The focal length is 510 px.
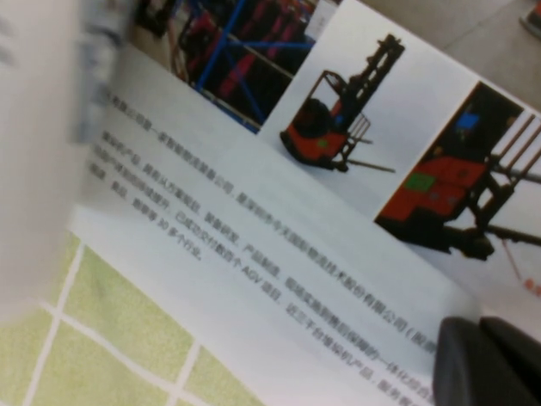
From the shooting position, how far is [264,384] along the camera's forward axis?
14.5cm

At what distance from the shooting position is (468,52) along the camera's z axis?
127 millimetres

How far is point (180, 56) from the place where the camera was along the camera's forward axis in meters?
0.150

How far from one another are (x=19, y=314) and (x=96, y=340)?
0.102 feet

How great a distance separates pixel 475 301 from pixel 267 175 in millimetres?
62

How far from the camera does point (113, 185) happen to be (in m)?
0.159

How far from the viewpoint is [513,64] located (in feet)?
0.408

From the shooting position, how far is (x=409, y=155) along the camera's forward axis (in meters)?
0.132

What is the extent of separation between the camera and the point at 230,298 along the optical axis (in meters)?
0.148

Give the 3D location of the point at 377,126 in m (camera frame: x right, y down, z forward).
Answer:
(0.027, -0.020, 0.134)

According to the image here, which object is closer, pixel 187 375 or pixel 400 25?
pixel 400 25

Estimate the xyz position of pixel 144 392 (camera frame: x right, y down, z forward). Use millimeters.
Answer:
(-39, 59, 159)

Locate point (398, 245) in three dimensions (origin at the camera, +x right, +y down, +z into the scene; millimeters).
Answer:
(33, 11, 132)

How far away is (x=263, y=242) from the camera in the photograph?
0.144m

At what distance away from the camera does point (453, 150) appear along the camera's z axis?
12.8 cm

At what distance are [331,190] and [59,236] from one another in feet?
0.293

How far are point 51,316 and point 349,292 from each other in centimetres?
9.9

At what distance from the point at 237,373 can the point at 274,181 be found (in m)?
0.056

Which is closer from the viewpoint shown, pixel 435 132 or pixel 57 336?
pixel 435 132
